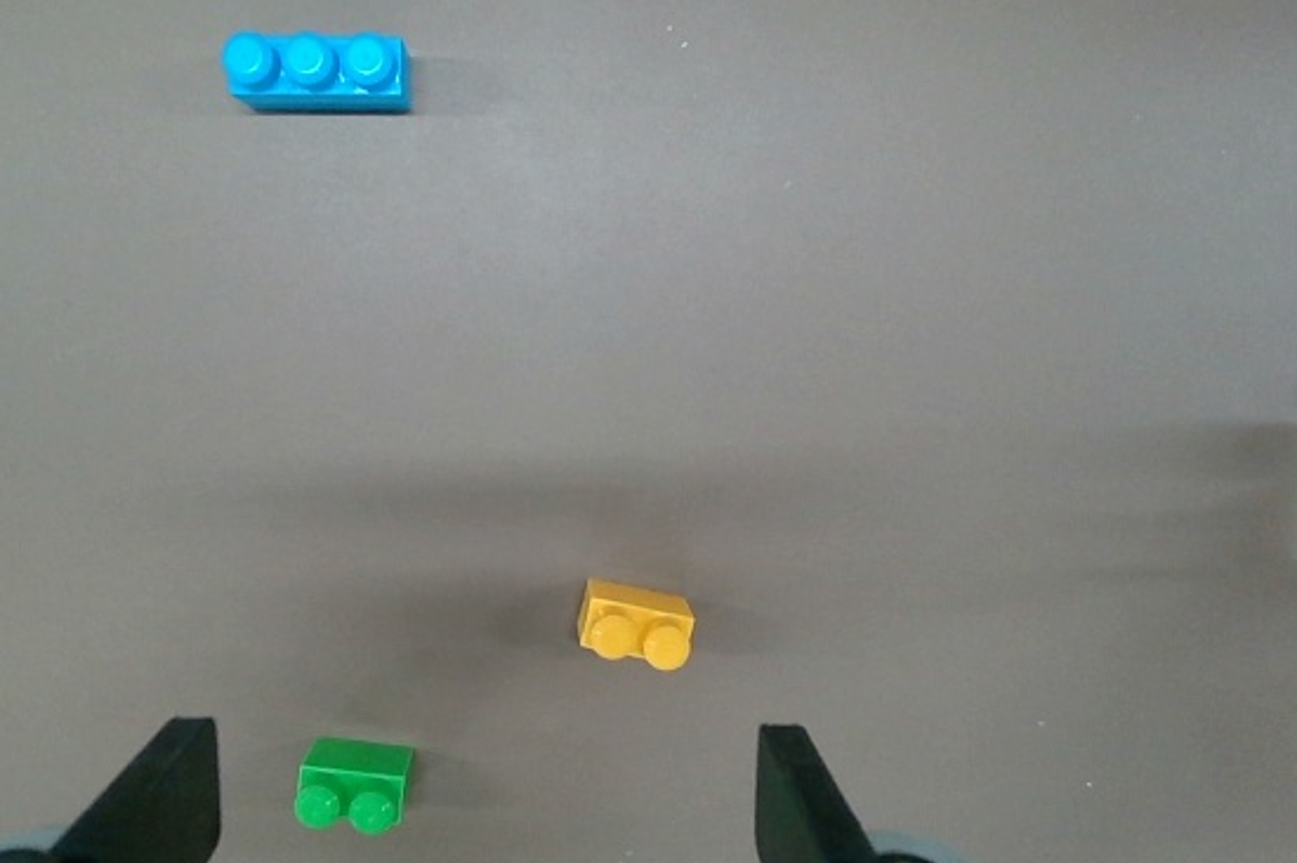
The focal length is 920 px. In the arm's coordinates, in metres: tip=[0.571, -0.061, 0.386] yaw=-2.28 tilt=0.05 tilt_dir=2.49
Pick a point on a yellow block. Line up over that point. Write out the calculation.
Yellow block: pixel (628, 621)
Spot straight below the gripper: (531, 411)
Gap right in the picture ≈ 0.054 m
Gap up in the picture ≈ -0.115 m
Picture right, in the arm's axes = (cos(yaw), sin(yaw)) = (cos(-2.28), sin(-2.28)) = (-0.651, -0.759)
Picture up, in the arm's axes = (-sin(yaw), cos(yaw)) = (0.759, -0.651)
Move = gap right × picture right + gap up × picture up = 0.054 × (-0.651, -0.759) + (-0.115) × (0.759, -0.651) = (-0.122, 0.034) m
Goal = tip + move = (0.571, -0.061) + (-0.122, 0.034) = (0.449, -0.027) m
Length of the move = √((-0.122)² + 0.034²) = 0.127 m
Already lined up (within 0.02 m)? 0.127 ≥ 0.02, so no
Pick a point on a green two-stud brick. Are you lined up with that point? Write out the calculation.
Green two-stud brick: pixel (350, 781)
Spot straight below the gripper: (531, 411)
Gap right in the picture ≈ -0.110 m
Gap up in the picture ≈ -0.210 m
Picture right, in the arm's axes = (cos(yaw), sin(yaw)) = (cos(-2.28), sin(-2.28)) = (-0.651, -0.759)
Picture up, in the arm's axes = (-sin(yaw), cos(yaw)) = (0.759, -0.651)
Move = gap right × picture right + gap up × picture up = -0.110 × (-0.651, -0.759) + (-0.210) × (0.759, -0.651) = (-0.088, 0.220) m
Goal = tip + move = (0.571, -0.061) + (-0.088, 0.220) = (0.483, 0.159) m
Length of the move = √((-0.088)² + 0.220²) = 0.237 m
Lined up (within 0.02 m)? 0.237 ≥ 0.02, so no
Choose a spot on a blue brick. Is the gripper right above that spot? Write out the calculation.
Blue brick: pixel (310, 69)
Spot straight below the gripper: (531, 411)
Gap right in the picture ≈ -0.112 m
Gap up in the picture ≈ 0.191 m
Picture right, in the arm's axes = (cos(yaw), sin(yaw)) = (cos(-2.28), sin(-2.28)) = (-0.651, -0.759)
Picture up, in the arm's axes = (-sin(yaw), cos(yaw)) = (0.759, -0.651)
Move = gap right × picture right + gap up × picture up = -0.112 × (-0.651, -0.759) + 0.191 × (0.759, -0.651) = (0.218, -0.039) m
Goal = tip + move = (0.571, -0.061) + (0.218, -0.039) = (0.789, -0.100) m
Length of the move = √(0.218² + (-0.039)²) = 0.221 m
Lined up (within 0.02 m)? 0.221 ≥ 0.02, so no
